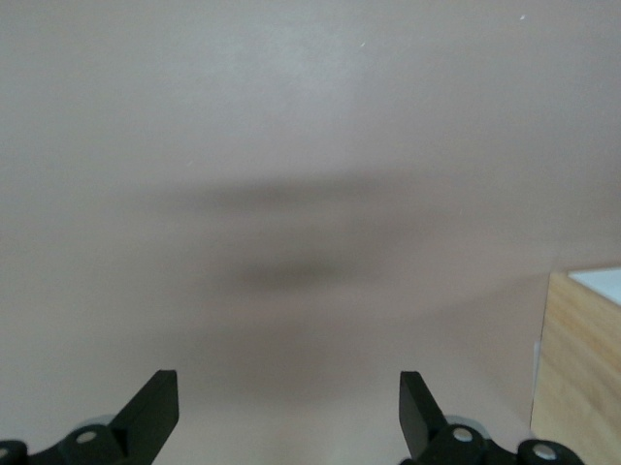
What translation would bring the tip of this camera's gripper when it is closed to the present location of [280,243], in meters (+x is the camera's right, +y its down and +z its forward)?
(-0.028, -0.054, 0.275)

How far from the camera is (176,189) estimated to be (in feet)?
1.353

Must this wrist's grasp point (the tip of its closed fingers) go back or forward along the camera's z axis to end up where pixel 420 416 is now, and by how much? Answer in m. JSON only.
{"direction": "back", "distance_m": 0.046}

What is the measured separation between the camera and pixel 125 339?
466 millimetres

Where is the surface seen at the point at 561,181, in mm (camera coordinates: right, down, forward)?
(289, -64, 435)

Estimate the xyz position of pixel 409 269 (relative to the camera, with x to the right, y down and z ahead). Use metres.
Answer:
(0.117, 0.040, 0.459)

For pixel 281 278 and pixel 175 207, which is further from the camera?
pixel 281 278

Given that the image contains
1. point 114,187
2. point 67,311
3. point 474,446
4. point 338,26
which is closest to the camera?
point 474,446

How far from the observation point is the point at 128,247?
0.430 metres

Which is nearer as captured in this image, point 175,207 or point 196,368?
point 175,207

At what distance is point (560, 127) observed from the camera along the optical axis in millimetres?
415

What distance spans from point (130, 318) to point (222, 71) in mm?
308

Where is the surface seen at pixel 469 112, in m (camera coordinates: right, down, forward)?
(0.168, -0.134, 0.405)

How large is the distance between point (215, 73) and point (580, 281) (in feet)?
1.563

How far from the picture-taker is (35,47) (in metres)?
0.363

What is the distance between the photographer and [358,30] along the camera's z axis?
0.374m

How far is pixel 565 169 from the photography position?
43.0 centimetres

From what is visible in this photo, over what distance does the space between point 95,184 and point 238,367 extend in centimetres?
27.9

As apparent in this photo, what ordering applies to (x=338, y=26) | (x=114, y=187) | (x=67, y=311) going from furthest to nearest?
(x=67, y=311) → (x=114, y=187) → (x=338, y=26)

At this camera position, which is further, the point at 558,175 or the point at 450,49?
the point at 558,175

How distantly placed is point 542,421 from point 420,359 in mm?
201

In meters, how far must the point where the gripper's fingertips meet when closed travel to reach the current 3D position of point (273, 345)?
0.328

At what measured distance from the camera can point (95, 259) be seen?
432 mm

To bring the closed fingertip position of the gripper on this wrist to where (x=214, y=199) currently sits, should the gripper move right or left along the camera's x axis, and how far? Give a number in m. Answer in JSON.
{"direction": "left", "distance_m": 0.099}

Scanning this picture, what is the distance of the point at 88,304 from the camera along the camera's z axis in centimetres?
44.9

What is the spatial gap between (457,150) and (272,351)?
0.330 metres

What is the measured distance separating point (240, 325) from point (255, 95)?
0.272 metres
